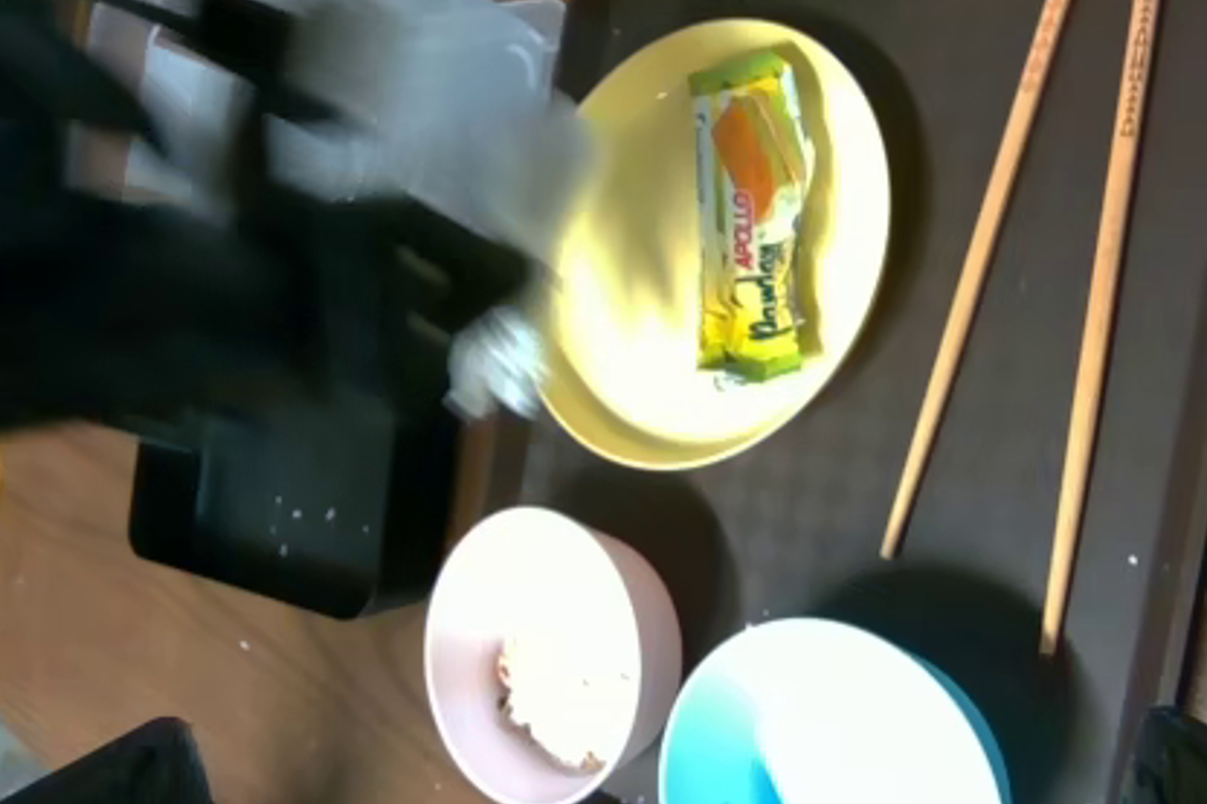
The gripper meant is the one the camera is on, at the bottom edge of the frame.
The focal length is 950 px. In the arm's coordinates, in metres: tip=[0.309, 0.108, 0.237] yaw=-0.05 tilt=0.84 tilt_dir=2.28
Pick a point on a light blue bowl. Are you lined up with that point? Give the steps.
Light blue bowl: pixel (834, 802)
Spot straight below the gripper: (1132, 658)
Error right in the picture ≈ -0.101 m
Error up in the picture ≈ -0.056 m
Picture right, in the arm's axes = (cos(yaw), sin(yaw)) = (cos(-0.05), sin(-0.05)) = (0.999, -0.050)
Picture up, in the arm's axes = (-sin(yaw), cos(yaw)) = (0.050, 0.999)
Move = error right * picture right + error up * picture up = -0.101 * (0.999, -0.050) + (-0.056) * (0.050, 0.999) = (-0.104, -0.051) m
Goal = tip + move = (0.309, 0.108) + (-0.104, -0.051) = (0.205, 0.057) m
Distance to move = sqrt((-0.104)^2 + (-0.051)^2) = 0.116 m
Lined up (within 0.02 m)? 0.116 >= 0.02, so no
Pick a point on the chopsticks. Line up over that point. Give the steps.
Chopsticks: pixel (979, 253)
Spot straight below the gripper: (1132, 658)
Error right in the picture ≈ -0.039 m
Error up in the picture ≈ 0.134 m
Picture right, in the arm's axes = (cos(yaw), sin(yaw)) = (cos(-0.05), sin(-0.05)) = (0.999, -0.050)
Picture up, in the arm's axes = (-sin(yaw), cos(yaw)) = (0.050, 0.999)
Move = error right * picture right + error up * picture up = -0.039 * (0.999, -0.050) + 0.134 * (0.050, 0.999) = (-0.032, 0.136) m
Goal = tip + move = (0.309, 0.108) + (-0.032, 0.136) = (0.277, 0.244) m
Distance to move = sqrt((-0.032)^2 + 0.136^2) = 0.140 m
Lined up to begin with (within 0.02 m)? 0.140 >= 0.02, so no
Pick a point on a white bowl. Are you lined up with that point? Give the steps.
White bowl: pixel (488, 616)
Spot straight below the gripper: (1132, 658)
Error right in the picture ≈ -0.261 m
Error up in the picture ≈ 0.006 m
Picture right, in the arm's axes = (cos(yaw), sin(yaw)) = (cos(-0.05), sin(-0.05)) = (0.999, -0.050)
Picture up, in the arm's axes = (-sin(yaw), cos(yaw)) = (0.050, 0.999)
Move = error right * picture right + error up * picture up = -0.261 * (0.999, -0.050) + 0.006 * (0.050, 0.999) = (-0.260, 0.019) m
Goal = tip + move = (0.309, 0.108) + (-0.260, 0.019) = (0.049, 0.127) m
Distance to move = sqrt((-0.260)^2 + 0.019^2) = 0.261 m
Lined up (within 0.02 m)? 0.261 >= 0.02, so no
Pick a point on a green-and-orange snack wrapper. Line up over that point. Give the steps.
Green-and-orange snack wrapper: pixel (755, 224)
Spot straight below the gripper: (1132, 658)
Error right in the picture ≈ -0.125 m
Error up in the picture ≈ 0.163 m
Picture right, in the arm's axes = (cos(yaw), sin(yaw)) = (cos(-0.05), sin(-0.05)) = (0.999, -0.050)
Picture up, in the arm's axes = (-sin(yaw), cos(yaw)) = (0.050, 0.999)
Move = error right * picture right + error up * picture up = -0.125 * (0.999, -0.050) + 0.163 * (0.050, 0.999) = (-0.117, 0.169) m
Goal = tip + move = (0.309, 0.108) + (-0.117, 0.169) = (0.192, 0.277) m
Distance to move = sqrt((-0.117)^2 + 0.169^2) = 0.206 m
Lined up to begin with (within 0.02 m)? 0.206 >= 0.02, so no
